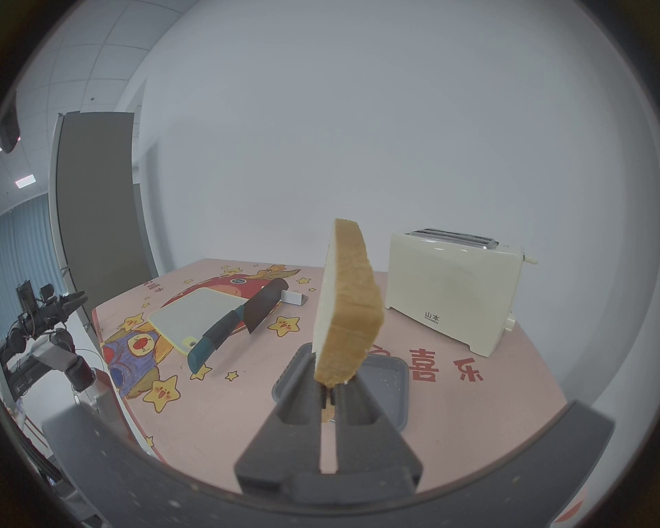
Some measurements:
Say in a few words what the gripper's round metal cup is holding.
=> No cup; the gripper's jaws hold bread.
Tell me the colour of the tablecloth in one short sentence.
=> The tablecloth is pink.
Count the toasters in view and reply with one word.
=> One
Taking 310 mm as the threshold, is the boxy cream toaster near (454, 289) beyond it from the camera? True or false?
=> false
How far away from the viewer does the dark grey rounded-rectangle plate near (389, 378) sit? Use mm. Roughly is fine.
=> 193 mm
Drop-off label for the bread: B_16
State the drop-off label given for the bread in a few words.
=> The label is B_16.
